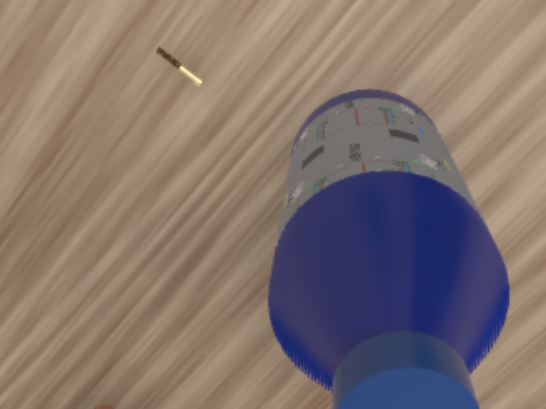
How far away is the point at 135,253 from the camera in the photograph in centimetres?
30.8

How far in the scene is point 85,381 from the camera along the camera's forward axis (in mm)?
336

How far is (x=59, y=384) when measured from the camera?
1.109ft

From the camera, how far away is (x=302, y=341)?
0.167 meters

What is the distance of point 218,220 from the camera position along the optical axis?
0.298 metres

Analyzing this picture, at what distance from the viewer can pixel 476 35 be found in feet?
0.855

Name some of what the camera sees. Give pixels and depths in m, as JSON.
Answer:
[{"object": "bolt", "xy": [180, 67], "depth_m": 0.271}, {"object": "bottle", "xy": [387, 286], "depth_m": 0.152}]

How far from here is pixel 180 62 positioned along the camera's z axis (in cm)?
27.4
